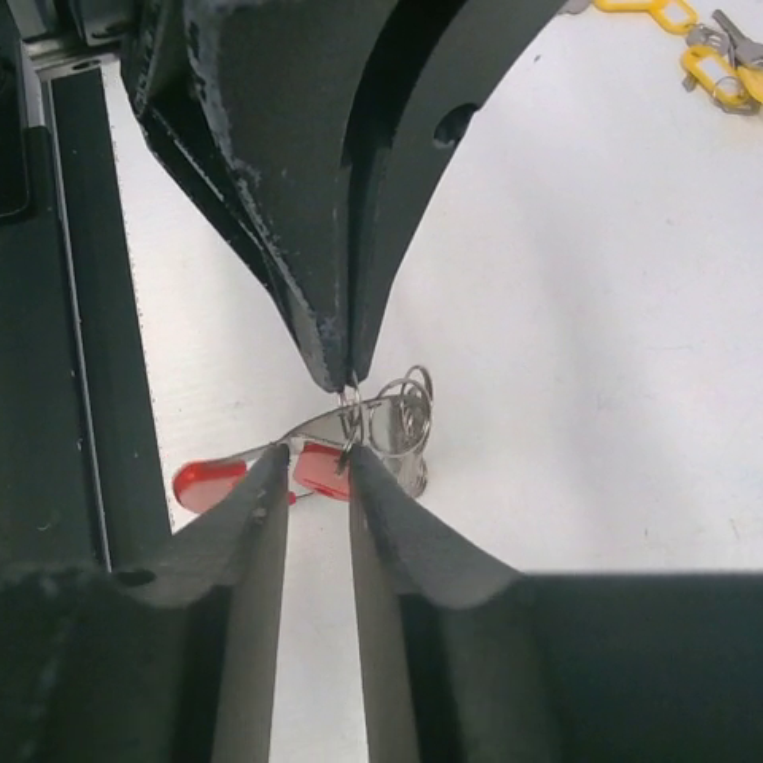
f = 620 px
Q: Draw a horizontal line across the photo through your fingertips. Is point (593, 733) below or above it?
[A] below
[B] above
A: A
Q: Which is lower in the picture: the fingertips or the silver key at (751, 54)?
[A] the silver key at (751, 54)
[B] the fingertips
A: B
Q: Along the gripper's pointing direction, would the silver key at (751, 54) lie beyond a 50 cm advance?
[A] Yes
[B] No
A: B
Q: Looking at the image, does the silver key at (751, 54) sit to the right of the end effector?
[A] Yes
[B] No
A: A
